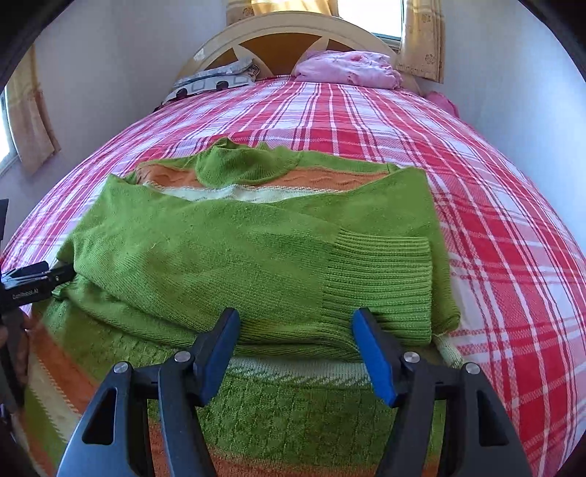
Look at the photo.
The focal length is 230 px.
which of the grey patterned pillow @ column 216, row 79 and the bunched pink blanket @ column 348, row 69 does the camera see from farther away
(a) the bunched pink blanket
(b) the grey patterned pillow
b
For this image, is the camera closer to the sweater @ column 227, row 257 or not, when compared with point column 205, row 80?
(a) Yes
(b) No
a
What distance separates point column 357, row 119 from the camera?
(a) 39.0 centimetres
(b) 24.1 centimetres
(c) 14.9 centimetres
a
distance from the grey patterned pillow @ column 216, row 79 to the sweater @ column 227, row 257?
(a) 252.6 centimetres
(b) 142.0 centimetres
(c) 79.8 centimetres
b
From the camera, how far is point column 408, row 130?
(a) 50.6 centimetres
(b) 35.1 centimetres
b
